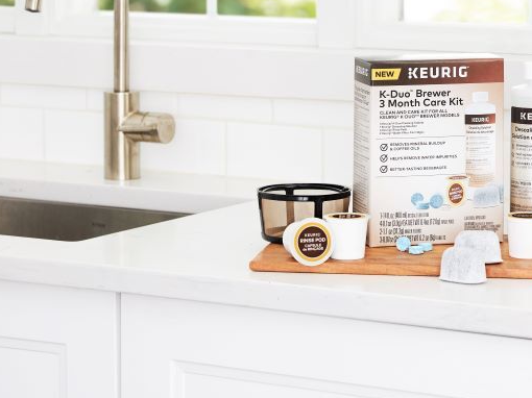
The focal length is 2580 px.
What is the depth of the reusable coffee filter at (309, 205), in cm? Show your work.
Edges: (259, 215), (350, 205)
Real span ≈ 9.8 cm
Apparent span = √((350 - 259)² + (215 - 205)²) = 92 px
Distance from the camera = focal length · real span / apparent span = 2580 · 9.8 / 92 = 274.8 cm
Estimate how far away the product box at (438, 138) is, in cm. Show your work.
Edges: (432, 55), (432, 244)
Real span ≈ 20.0 cm
Apparent span = 244 - 55 = 189 px
Distance from the camera = focal length · real span / apparent span = 2580 · 20.0 / 189 = 273.0 cm
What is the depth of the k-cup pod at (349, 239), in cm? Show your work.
Edges: (346, 212), (346, 261)
Real span ≈ 5.1 cm
Apparent span = 261 - 212 = 49 px
Distance from the camera = focal length · real span / apparent span = 2580 · 5.1 / 49 = 268.5 cm
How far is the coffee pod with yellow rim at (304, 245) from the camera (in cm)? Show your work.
Edges: (281, 242), (333, 242)
Real span ≈ 5.3 cm
Apparent span = 333 - 281 = 52 px
Distance from the camera = focal length · real span / apparent span = 2580 · 5.3 / 52 = 263.0 cm
